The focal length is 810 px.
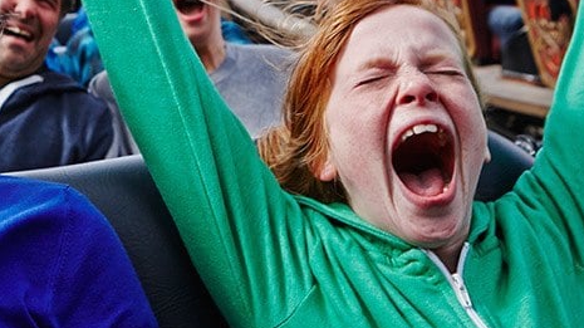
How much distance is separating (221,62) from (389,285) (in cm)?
105

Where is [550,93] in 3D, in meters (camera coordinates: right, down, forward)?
(0.95, -0.27, 3.21)

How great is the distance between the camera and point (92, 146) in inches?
56.0

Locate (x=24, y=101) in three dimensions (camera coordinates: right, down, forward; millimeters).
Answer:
(-493, -115, 1438)

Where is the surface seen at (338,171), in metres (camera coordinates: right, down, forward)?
(0.05, 0.01, 0.90)

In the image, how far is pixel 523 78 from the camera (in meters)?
3.54

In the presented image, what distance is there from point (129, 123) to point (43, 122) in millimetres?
639

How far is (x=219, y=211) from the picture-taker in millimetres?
809

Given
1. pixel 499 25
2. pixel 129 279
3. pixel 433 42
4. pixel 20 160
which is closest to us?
pixel 129 279

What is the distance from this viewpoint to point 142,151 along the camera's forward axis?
2.76 feet

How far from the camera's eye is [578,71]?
100 cm

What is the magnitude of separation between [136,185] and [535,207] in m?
0.44

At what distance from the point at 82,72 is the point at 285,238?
1589 mm

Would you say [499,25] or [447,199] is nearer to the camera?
[447,199]

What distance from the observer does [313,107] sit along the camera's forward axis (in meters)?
0.95

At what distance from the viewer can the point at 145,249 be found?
33.5 inches

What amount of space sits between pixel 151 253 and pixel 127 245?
0.09 feet

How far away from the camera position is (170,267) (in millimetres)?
856

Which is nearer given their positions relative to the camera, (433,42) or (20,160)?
(433,42)

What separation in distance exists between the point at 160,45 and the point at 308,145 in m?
0.23

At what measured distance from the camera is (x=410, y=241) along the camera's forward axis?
0.84 metres

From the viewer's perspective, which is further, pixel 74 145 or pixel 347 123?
pixel 74 145

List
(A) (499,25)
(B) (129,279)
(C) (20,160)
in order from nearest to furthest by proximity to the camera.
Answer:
(B) (129,279)
(C) (20,160)
(A) (499,25)
